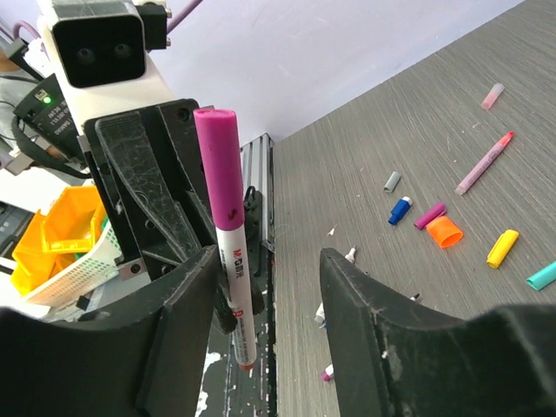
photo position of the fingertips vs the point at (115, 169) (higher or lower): lower
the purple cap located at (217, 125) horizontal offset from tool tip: 0.014m left
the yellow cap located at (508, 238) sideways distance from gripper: 0.236m right
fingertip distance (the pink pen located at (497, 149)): 0.392m
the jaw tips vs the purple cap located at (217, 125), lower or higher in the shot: lower
